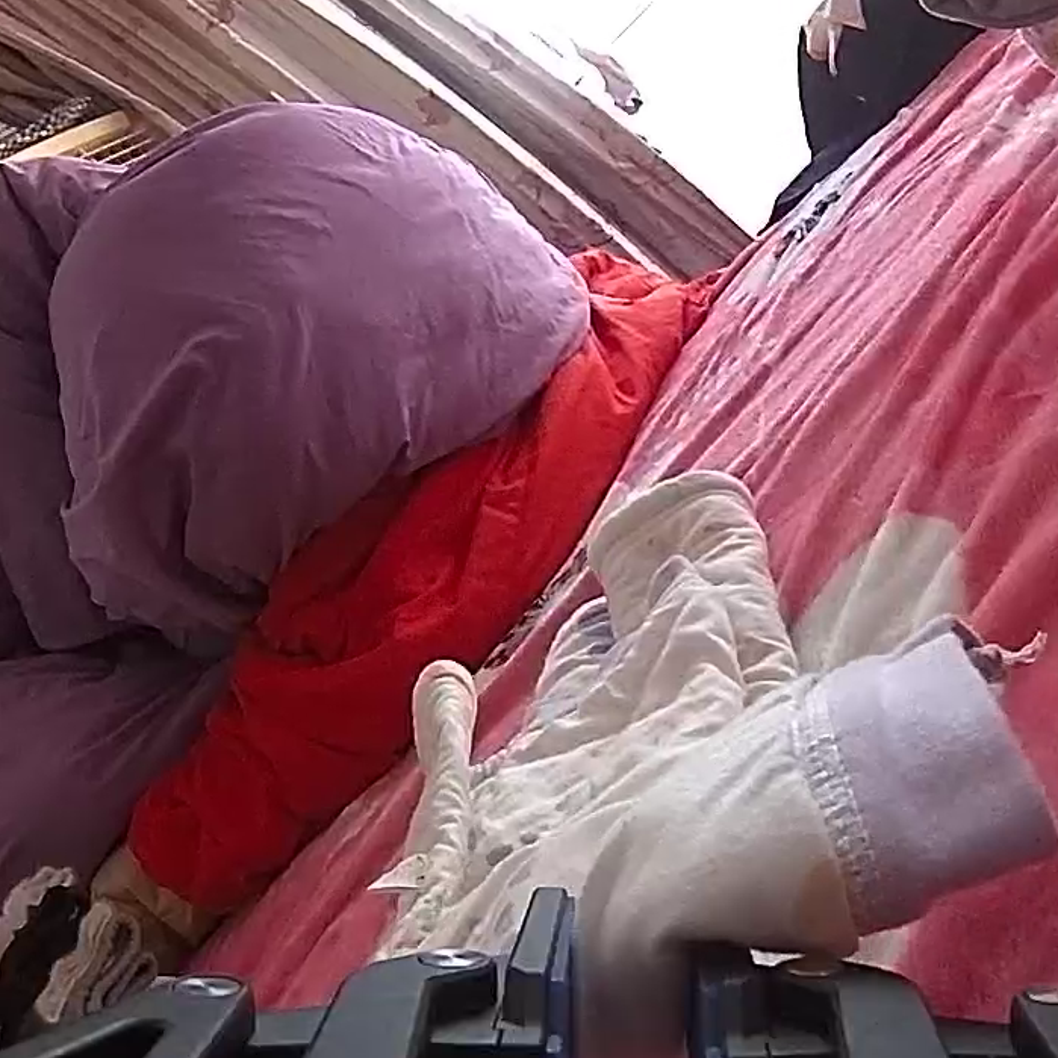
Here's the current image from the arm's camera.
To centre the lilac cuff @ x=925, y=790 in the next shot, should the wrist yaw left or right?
Right
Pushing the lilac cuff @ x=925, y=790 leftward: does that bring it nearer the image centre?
Yes
